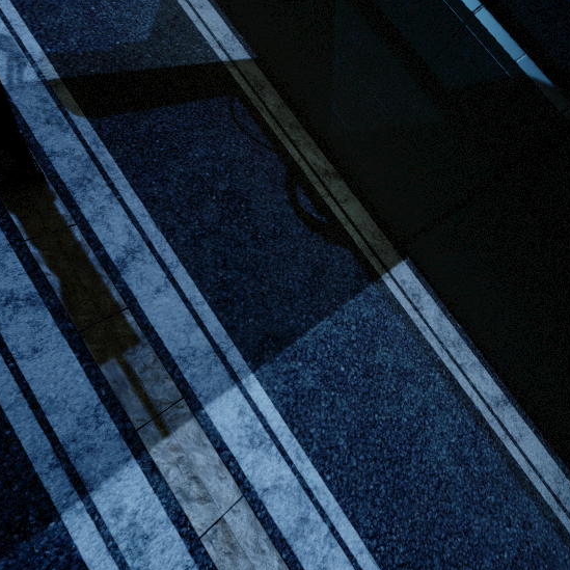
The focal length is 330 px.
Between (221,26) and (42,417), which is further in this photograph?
(221,26)

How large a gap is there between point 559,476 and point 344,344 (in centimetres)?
440

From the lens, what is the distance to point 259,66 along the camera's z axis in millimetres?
6579

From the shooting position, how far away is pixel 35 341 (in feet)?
11.8

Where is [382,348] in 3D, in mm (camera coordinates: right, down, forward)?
(1528, 977, 5180)

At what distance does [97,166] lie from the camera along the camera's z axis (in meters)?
4.54

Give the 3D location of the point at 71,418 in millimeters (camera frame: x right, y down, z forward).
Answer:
(-2156, 1346, 3467)

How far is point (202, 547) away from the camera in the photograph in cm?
350

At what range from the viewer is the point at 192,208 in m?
4.85

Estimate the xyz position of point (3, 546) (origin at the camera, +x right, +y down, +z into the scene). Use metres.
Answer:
(-2.40, 2.23, 2.99)

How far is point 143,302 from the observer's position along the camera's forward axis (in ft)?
13.6

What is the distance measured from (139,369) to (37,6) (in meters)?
5.90

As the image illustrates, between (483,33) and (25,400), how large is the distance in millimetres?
6301

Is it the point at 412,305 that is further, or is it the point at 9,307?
the point at 412,305

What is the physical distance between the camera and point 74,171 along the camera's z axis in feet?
14.4

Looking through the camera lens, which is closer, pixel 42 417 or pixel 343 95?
pixel 42 417

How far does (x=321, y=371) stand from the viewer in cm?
466

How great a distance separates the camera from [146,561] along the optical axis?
329 cm

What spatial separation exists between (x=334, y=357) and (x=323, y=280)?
3.92 ft

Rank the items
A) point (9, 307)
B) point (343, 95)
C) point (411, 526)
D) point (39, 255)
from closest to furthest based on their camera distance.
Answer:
1. point (9, 307)
2. point (39, 255)
3. point (411, 526)
4. point (343, 95)

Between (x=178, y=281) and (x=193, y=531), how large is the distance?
274cm

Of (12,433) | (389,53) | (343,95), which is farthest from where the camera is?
(343,95)

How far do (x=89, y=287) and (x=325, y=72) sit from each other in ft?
16.7
